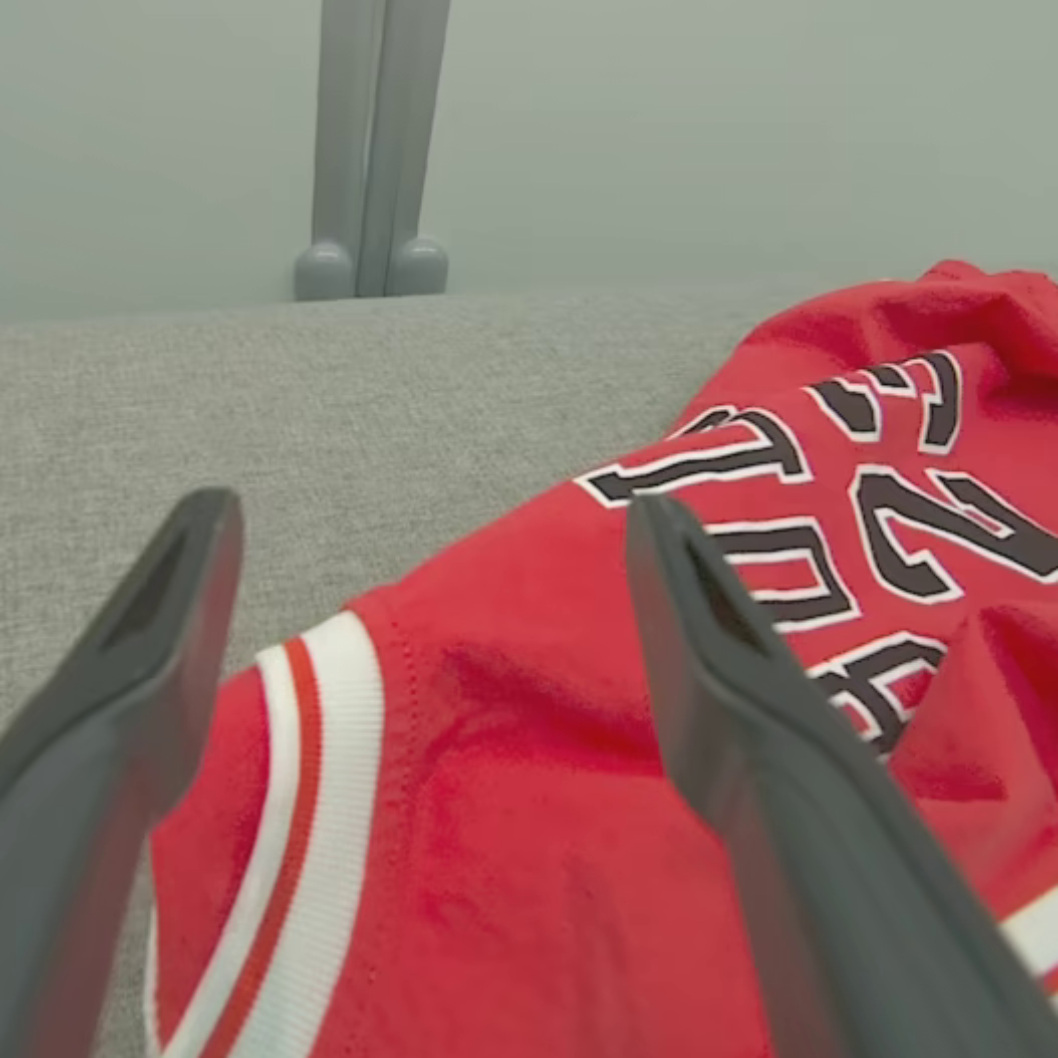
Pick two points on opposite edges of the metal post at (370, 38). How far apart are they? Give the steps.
True size: about 7.5 cm
Edges: (319, 35), (443, 43)
Apparent size = sqrt((443 - 319)^2 + (43 - 35)^2) = 124 px
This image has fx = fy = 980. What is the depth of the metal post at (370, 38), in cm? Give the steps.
Depth = focal length * true size / apparent size = 980 * 7.5 / 124 = 59.3 cm
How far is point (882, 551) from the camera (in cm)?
23.7
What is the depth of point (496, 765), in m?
0.158
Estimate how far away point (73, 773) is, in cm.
7.3
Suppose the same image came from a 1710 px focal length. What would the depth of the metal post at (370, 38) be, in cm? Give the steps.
Depth = focal length * true size / apparent size = 1710 * 7.5 / 124 = 103.4 cm
